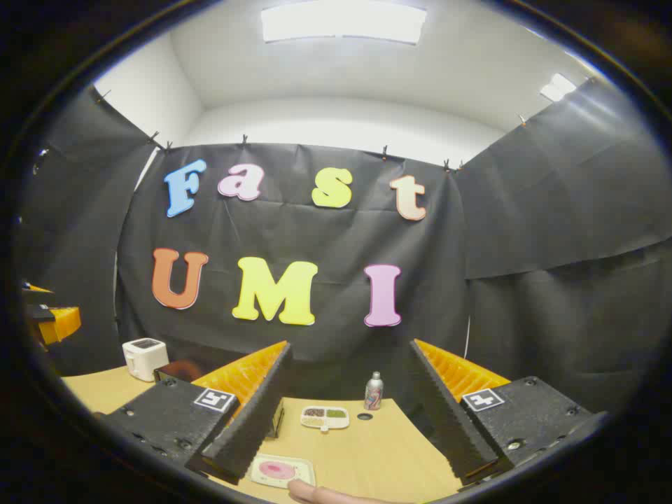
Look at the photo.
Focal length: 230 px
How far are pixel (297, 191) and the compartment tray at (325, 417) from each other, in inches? 43.2
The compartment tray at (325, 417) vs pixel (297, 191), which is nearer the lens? compartment tray at (325, 417)
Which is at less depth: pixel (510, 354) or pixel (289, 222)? pixel (510, 354)
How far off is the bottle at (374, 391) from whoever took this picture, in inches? 25.3
